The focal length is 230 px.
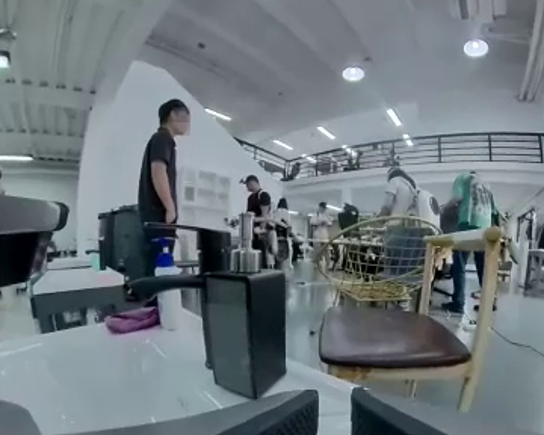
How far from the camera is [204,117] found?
441.9 cm

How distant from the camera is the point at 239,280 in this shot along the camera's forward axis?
206mm

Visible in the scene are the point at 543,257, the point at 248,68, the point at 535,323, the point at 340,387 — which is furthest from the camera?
the point at 248,68

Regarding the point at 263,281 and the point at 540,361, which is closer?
the point at 263,281

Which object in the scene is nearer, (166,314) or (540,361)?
(166,314)

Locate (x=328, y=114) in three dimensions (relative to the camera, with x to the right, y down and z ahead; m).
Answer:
(1.481, -3.025, 6.401)

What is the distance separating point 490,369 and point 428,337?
40.70 inches

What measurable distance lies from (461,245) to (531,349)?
1.48 metres

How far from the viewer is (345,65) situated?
543.5cm

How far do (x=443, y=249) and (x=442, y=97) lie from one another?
19.300 feet

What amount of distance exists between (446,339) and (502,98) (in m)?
6.30

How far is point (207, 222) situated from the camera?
13.648 ft

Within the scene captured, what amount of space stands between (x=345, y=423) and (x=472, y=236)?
21.37 inches

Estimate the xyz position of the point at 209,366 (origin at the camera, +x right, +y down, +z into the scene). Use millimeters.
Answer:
(-92, 184, 260)

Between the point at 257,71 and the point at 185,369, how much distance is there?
755.0 centimetres

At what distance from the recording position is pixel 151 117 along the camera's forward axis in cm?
368.5

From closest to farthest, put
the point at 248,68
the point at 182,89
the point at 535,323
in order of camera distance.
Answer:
the point at 535,323, the point at 182,89, the point at 248,68

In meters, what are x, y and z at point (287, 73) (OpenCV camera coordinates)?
(0.255, -4.094, 6.291)

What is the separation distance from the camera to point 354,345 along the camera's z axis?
0.41 metres

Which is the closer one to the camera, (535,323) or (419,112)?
(535,323)

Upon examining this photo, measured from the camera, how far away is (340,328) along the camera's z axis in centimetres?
51.4

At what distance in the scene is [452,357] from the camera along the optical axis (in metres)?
0.30

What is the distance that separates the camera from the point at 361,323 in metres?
0.54
